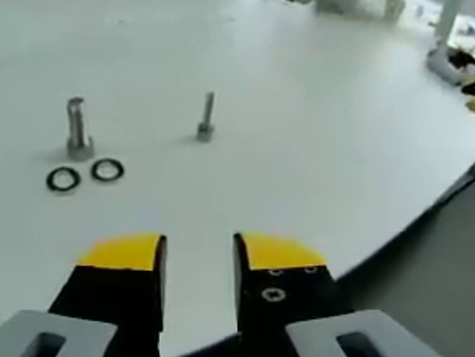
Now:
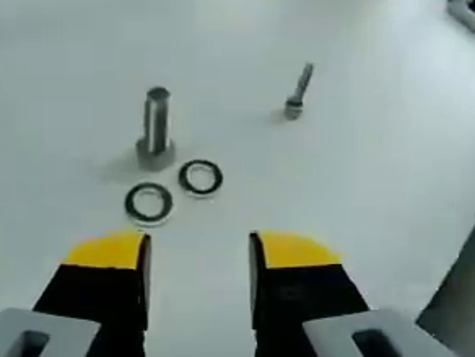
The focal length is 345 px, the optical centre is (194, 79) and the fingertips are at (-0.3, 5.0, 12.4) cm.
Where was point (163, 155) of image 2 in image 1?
[83, 150]
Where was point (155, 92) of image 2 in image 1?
[74, 100]
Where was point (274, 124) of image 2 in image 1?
[189, 142]
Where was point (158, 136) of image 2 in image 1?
[78, 134]
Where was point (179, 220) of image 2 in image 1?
[83, 195]
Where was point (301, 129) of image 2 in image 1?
[213, 148]
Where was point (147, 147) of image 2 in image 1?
[72, 144]
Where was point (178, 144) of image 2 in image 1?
[97, 145]
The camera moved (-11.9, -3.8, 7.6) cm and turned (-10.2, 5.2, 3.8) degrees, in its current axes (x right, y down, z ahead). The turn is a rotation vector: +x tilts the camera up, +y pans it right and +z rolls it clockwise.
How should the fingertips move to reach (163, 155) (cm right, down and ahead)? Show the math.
Match in image 1: (83, 150)
Lens distortion: small
With the camera's turn undone = (83, 150) rotated by (10.2, -5.2, -3.8) degrees = (53, 97)
Parallax in x = 53 − 163 = -110 px
Pixels from centre = 53 − 194 = -141 px
Depth = (focal length × move right − pixels from centre × move ahead) ÷ parallax = (345 × (-11.9) − (-141) × 7.6) ÷ (-110) = (-4105.5 − (-1071.6)) ÷ (-110) = -3033.9 ÷ (-110) = 27.6 cm
Right of the camera = (x − centre x) × depth ÷ focal length = (163 − 194) × 27.6 ÷ 345 = -2.5 cm
Down from the camera = (y − centre y) × depth ÷ focal length = (155 − 79) × 27.6 ÷ 345 = 6.1 cm
Offset = (right, down, depth) − fingertips = (-2.5, 6.1, 27.6) − (-0.3, 5.0, 12.4) = (-2.2, 1.1, 15.2) cm
Between the fingers? no
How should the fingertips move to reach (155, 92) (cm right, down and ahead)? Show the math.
Match in image 1: (74, 100)
Lens distortion: small
With the camera's turn undone = (74, 100) rotated by (10.2, -5.2, -3.8) degrees = (37, 47)
Parallax in x = 37 − 155 = -118 px
Pixels from centre = 37 − 194 = -157 px
Depth = (focal length × move right − pixels from centre × move ahead) ÷ parallax = (345 × (-11.9) − (-157) × 7.6) ÷ (-118) = (-4105.5 − (-1193.2)) ÷ (-118) = -2912.3 ÷ (-118) = 24.7 cm
Right of the camera = (x − centre x) × depth ÷ focal length = (155 − 194) × 24.7 ÷ 345 = -2.8 cm
Down from the camera = (y − centre y) × depth ÷ focal length = (92 − 79) × 24.7 ÷ 345 = 0.9 cm
Offset = (right, down, depth) − fingertips = (-2.8, 0.9, 24.7) − (-0.3, 5.0, 12.4) = (-2.5, -4.1, 12.3) cm
Between the fingers? no
